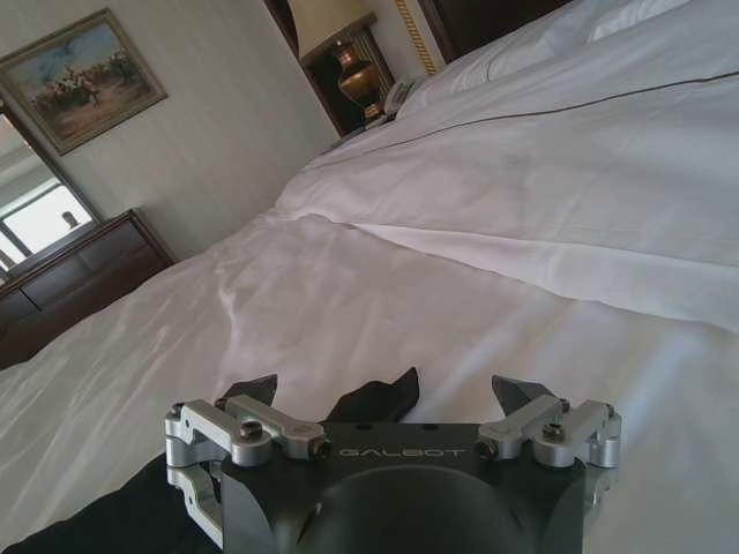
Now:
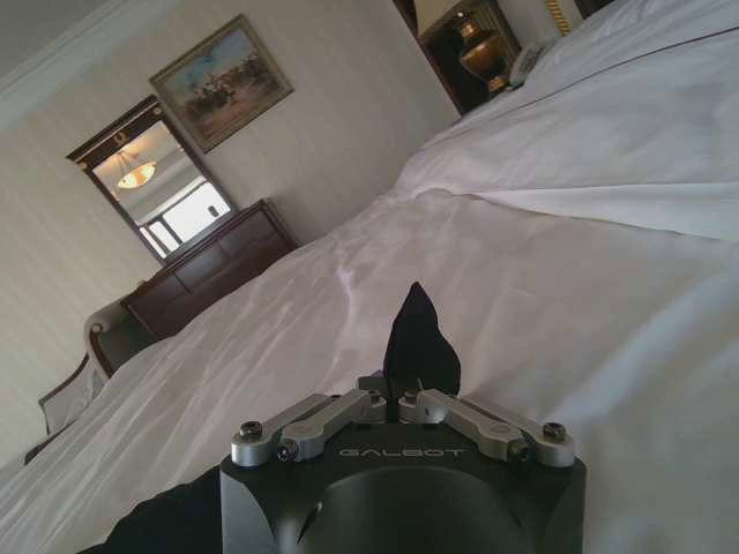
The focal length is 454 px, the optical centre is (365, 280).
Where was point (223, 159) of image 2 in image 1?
[84, 163]
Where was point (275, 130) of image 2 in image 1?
[146, 136]
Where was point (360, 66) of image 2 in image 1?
[240, 78]
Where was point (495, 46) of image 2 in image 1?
[371, 76]
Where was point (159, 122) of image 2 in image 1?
[2, 116]
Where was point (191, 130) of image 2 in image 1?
[43, 128]
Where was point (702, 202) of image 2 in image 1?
[513, 253]
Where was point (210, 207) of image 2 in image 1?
[66, 213]
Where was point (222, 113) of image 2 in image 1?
[83, 113]
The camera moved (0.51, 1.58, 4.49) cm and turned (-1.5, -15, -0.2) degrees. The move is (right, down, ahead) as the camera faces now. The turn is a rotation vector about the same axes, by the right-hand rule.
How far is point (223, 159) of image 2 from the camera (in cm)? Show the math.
Match in image 1: (84, 163)
Lens distortion: small
Without the rotation = (84, 163) rotated by (1.5, 15, 0.2) degrees = (227, 163)
Shift in x = 227 - 223 = 4 px, too small to triangulate
Depth ≈ 320.5 cm
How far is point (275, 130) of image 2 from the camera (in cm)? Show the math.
Match in image 1: (146, 136)
Lens distortion: small
Without the rotation = (146, 136) rotated by (1.5, 15, 0.2) degrees = (278, 135)
Shift in y = 135 - 130 = 5 px, too small to triangulate
Depth ≈ 321.3 cm
